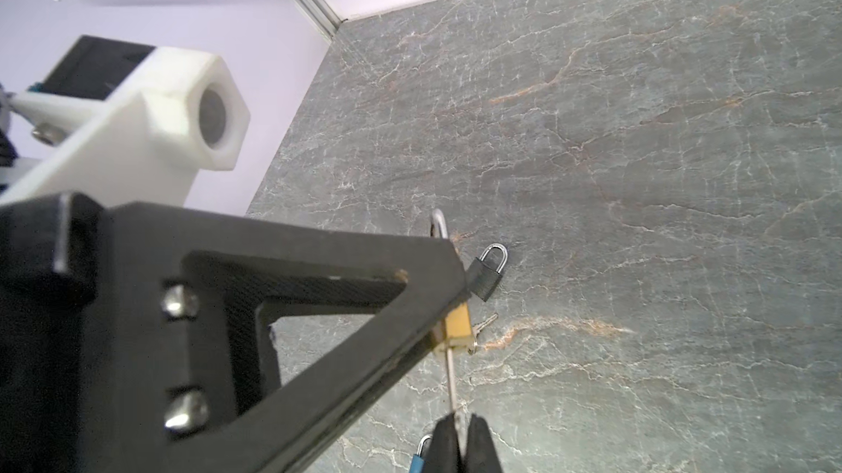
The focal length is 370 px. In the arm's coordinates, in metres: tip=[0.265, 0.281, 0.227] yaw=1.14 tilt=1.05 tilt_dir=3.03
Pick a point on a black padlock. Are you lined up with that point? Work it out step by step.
Black padlock: pixel (489, 268)
Where the gripper would land if lowered straight down: (599, 441)
Error right in the picture ≈ -0.072 m
Error up in the picture ≈ 0.135 m
Picture right, in the arm's axes = (cos(yaw), sin(yaw)) = (cos(1.14), sin(1.14)) = (0.418, 0.909)
Picture up, in the arm's axes = (-sin(yaw), cos(yaw)) = (-0.909, 0.418)
Move = error right × picture right + error up × picture up = -0.072 × (0.418, 0.909) + 0.135 × (-0.909, 0.418) = (-0.153, -0.009) m
New position = tip + move = (0.265, 0.281) + (-0.153, -0.009) = (0.112, 0.272) m
Distance to move = √((-0.153)² + (-0.009)²) = 0.153 m
Lined up (within 0.02 m)? 0.153 ≥ 0.02, so no
